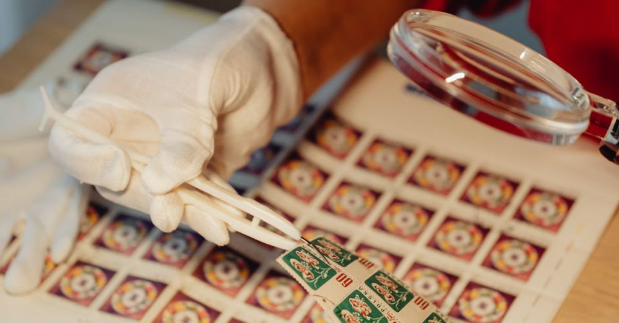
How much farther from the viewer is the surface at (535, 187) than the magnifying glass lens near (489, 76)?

About 3.5 in

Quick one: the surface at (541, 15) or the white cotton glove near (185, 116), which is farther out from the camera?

The surface at (541, 15)

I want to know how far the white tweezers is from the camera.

About 20.8 in

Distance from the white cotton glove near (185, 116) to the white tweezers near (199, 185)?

About 1.6 in

